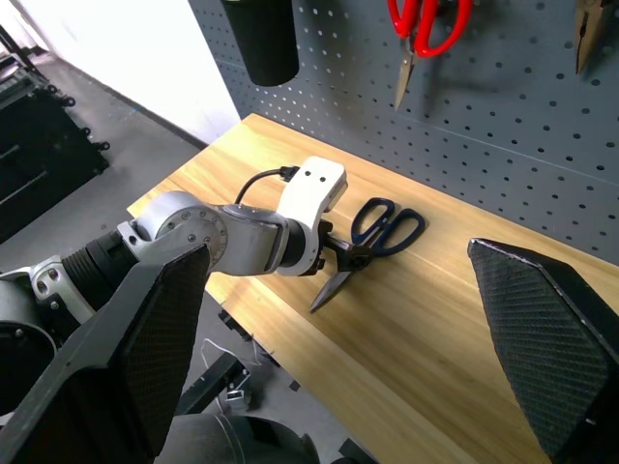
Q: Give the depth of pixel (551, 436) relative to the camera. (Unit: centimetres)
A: Depth: 7 centimetres.
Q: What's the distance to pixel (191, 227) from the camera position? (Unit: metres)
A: 0.27 metres from the camera.
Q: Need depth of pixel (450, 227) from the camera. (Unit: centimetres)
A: It's roughly 46 centimetres from the lens.
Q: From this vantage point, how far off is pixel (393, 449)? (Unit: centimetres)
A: Approximately 33 centimetres.
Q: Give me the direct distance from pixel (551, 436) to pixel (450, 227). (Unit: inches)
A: Best guess: 16 inches.
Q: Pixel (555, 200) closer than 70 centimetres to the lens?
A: Yep
